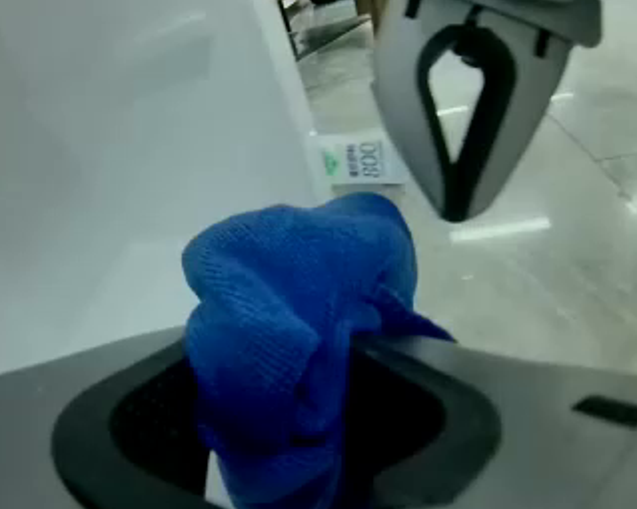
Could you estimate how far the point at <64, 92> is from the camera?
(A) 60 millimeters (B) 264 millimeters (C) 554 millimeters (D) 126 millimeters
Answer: D
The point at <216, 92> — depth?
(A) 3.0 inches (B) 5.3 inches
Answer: B
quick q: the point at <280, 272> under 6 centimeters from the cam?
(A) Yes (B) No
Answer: B
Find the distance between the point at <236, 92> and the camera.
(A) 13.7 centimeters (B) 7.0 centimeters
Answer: A
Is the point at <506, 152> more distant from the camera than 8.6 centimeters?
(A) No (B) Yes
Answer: B
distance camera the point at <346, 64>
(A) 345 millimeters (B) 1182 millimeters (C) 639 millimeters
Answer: C
